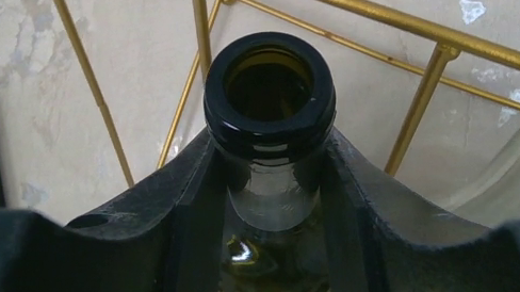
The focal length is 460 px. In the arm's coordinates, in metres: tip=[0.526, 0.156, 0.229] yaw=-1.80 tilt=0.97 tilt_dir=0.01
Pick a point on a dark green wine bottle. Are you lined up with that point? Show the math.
Dark green wine bottle: pixel (270, 126)
Going straight down, the gripper lands at: (272, 160)
Error right in the picture ≈ 0.015 m
Error up in the picture ≈ 0.011 m
Picture right, in the arm's axes = (cos(yaw), sin(yaw)) = (cos(-1.80), sin(-1.80)) = (-0.227, -0.974)
Picture up, in the arm's axes = (-sin(yaw), cos(yaw)) = (0.974, -0.227)
Move = error right × picture right + error up × picture up = 0.015 × (-0.227, -0.974) + 0.011 × (0.974, -0.227) = (0.007, -0.017) m
Target = tip + move = (0.526, 0.156) + (0.007, -0.017) = (0.533, 0.139) m
Length of the move = √(0.007² + (-0.017)²) = 0.018 m
Lined up (within 0.02 m)? 0.018 < 0.02, so yes
